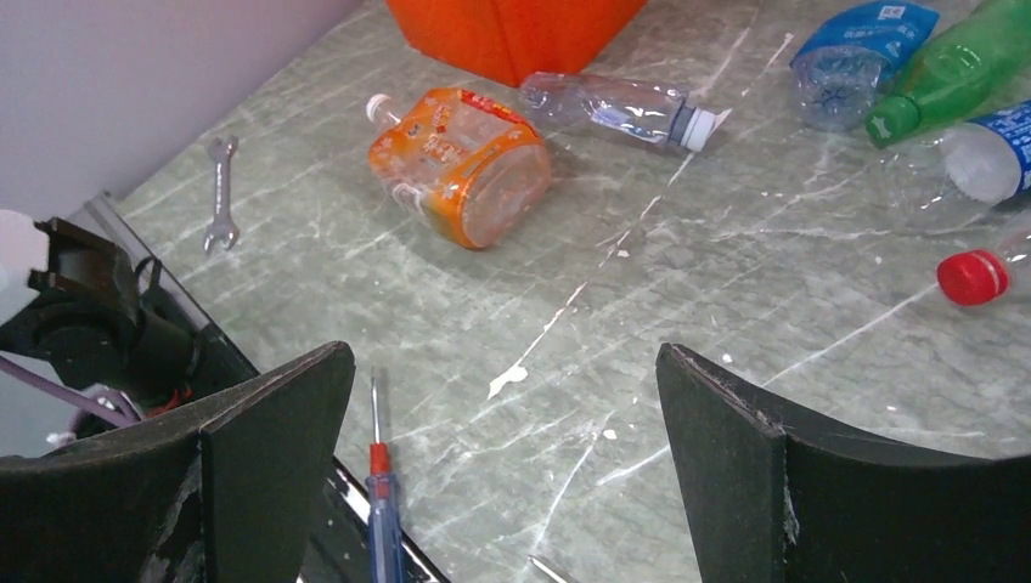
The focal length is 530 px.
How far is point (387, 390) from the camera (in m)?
0.400
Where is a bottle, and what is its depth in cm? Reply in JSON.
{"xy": [460, 163], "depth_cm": 41.4}
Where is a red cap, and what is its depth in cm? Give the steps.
Location: (972, 272)
Opposite edges: (964, 251), (982, 303)
Span in the image = √((982 − 964)² + (303 − 251)²) = 55 px
Real span ≈ 3.2 cm
Depth = focal length × real span ÷ span in the image = 530 × 3.2 ÷ 55 = 30.8 cm
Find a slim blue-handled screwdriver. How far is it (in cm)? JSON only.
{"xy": [381, 482], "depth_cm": 34.8}
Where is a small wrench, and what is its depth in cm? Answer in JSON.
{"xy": [224, 231], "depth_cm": 52.5}
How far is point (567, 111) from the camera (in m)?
0.463
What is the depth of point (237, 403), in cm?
9.6
